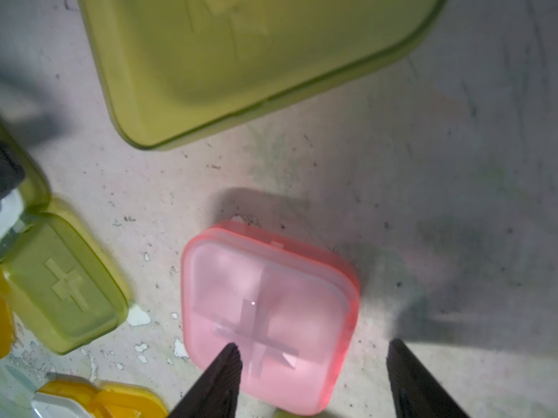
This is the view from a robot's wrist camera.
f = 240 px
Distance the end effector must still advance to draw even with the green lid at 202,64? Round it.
About 0.03 m, forward only.
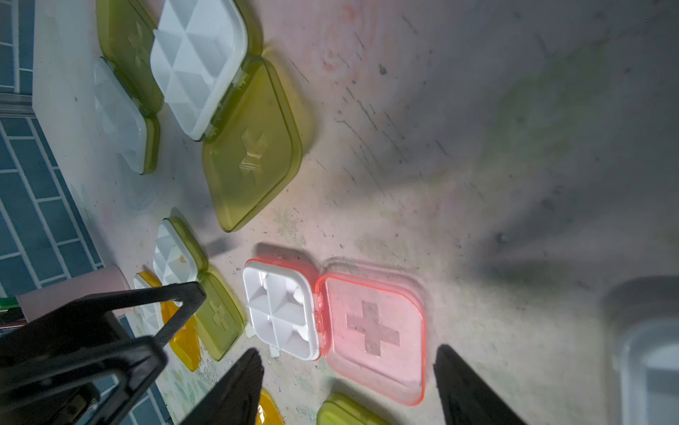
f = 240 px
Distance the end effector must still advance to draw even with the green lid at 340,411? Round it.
About 0.03 m, forward only.
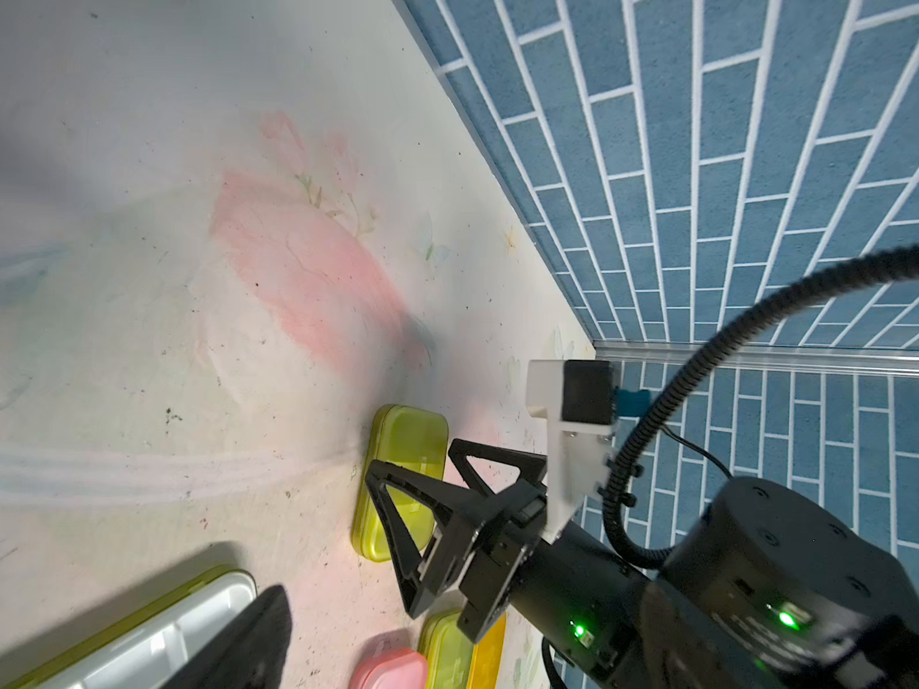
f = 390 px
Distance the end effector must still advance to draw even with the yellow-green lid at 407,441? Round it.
About 0.16 m, forward only.
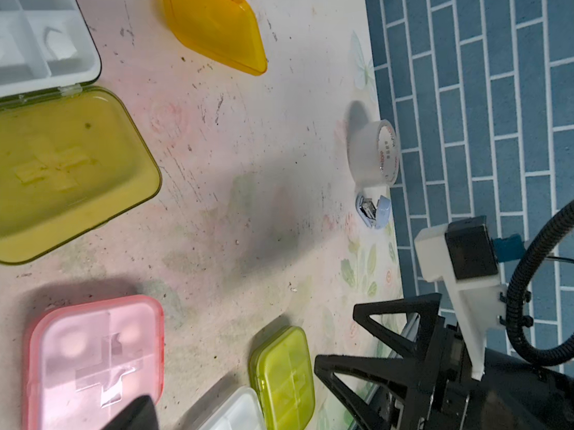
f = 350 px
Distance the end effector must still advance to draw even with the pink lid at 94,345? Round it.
About 0.08 m, forward only.
